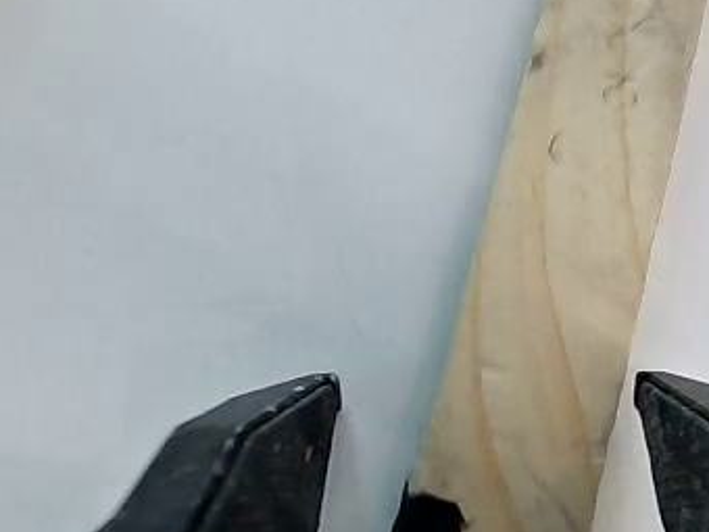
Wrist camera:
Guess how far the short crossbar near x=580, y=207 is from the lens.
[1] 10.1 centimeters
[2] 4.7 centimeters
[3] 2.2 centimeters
[1]
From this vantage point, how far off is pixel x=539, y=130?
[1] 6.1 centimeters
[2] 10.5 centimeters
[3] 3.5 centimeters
[2]
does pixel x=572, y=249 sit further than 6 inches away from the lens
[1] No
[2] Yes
[1]
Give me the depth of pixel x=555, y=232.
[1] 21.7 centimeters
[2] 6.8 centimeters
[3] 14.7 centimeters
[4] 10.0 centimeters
[4]
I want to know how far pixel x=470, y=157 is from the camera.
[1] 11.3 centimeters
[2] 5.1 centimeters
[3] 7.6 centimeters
[1]
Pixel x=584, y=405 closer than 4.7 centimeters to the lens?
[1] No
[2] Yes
[1]
